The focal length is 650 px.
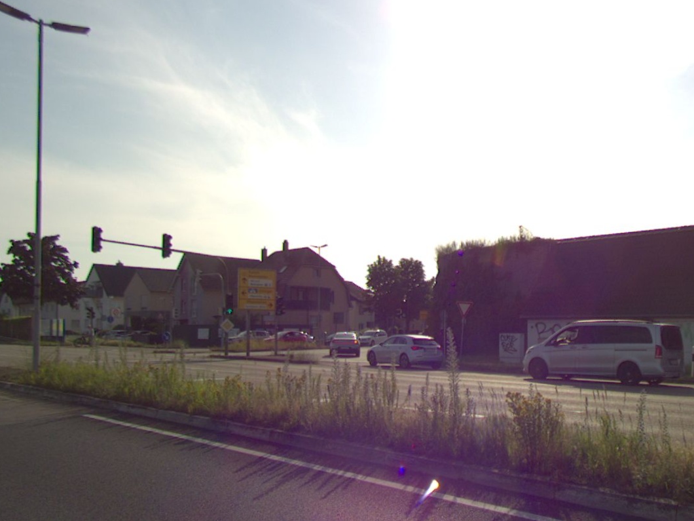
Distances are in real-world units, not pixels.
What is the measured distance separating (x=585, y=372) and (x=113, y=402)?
531 inches

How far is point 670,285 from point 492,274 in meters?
11.5

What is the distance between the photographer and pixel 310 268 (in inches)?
2916

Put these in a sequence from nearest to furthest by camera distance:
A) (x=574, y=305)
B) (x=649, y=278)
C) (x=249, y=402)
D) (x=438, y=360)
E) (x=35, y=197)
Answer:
(x=249, y=402)
(x=35, y=197)
(x=438, y=360)
(x=649, y=278)
(x=574, y=305)

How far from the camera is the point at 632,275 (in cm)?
2972

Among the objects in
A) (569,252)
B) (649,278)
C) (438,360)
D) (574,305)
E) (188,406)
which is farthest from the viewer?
(569,252)

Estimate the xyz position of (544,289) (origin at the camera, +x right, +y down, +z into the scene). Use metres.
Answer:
(10.25, 1.42, 32.88)

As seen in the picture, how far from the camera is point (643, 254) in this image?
99.3 ft

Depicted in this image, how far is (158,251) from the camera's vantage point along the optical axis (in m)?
34.6

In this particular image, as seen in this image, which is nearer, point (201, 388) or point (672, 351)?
point (201, 388)

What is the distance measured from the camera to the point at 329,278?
76.1 meters

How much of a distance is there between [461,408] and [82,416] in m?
6.15

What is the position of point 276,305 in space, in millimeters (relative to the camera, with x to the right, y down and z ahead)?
(-4060, 2619, 39951)

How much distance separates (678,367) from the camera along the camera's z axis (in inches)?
692

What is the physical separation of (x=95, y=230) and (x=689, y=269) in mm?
27344

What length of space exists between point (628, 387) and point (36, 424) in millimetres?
14836

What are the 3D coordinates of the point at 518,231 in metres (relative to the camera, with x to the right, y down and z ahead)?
(9.95, -1.64, 36.88)

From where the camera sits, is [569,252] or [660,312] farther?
[569,252]

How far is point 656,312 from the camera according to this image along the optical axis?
89.2 feet

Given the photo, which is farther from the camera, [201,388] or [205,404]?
[201,388]

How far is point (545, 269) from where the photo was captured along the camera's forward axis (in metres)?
34.0

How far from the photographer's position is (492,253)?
3786 centimetres

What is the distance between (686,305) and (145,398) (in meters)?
23.5
